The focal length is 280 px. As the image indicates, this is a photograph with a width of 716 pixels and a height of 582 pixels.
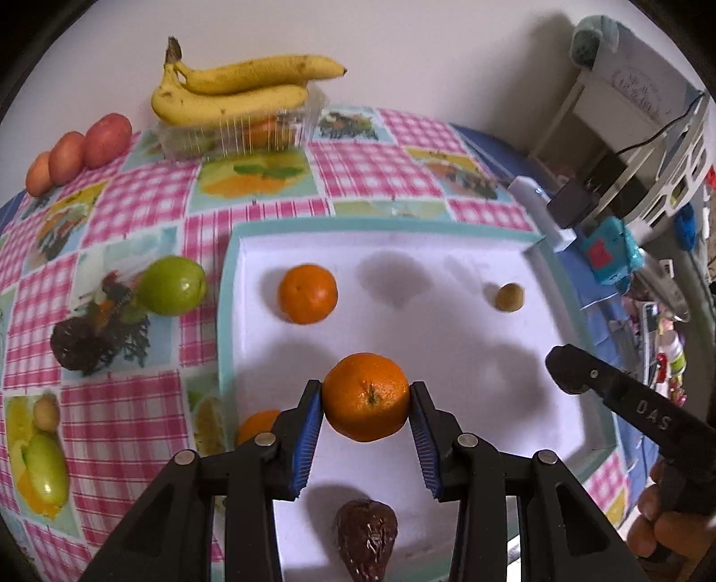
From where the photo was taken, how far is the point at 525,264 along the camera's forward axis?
247 mm

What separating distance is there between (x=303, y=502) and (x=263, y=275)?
5.64 inches

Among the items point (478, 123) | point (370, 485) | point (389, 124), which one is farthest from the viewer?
point (478, 123)

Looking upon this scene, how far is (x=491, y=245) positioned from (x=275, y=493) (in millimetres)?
253

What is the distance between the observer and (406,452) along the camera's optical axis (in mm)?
147

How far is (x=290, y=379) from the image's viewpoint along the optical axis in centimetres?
15.1

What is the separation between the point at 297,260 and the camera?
0.186 meters

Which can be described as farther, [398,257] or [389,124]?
[389,124]

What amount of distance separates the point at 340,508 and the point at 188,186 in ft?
0.910

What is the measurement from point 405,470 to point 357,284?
12.5cm

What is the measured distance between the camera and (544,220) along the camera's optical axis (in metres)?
0.282

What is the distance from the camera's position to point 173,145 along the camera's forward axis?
0.188 meters

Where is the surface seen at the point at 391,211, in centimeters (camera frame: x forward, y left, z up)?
(22.4, -2.5, 8.9)

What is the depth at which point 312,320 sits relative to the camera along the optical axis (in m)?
0.155

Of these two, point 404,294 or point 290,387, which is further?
point 404,294

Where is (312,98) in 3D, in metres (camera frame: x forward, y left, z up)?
(0.222, 0.054, 0.231)

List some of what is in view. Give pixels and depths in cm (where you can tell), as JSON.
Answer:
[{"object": "small tan fruit", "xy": [509, 296], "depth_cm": 20.0}, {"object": "dark avocado", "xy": [367, 537], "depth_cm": 9.9}, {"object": "green apple", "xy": [171, 286], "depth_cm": 13.1}, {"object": "counter", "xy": [148, 201], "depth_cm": 17.9}, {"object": "clear box", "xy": [236, 134]}, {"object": "white tray", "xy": [470, 349], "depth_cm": 18.7}]

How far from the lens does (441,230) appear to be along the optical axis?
0.684 feet
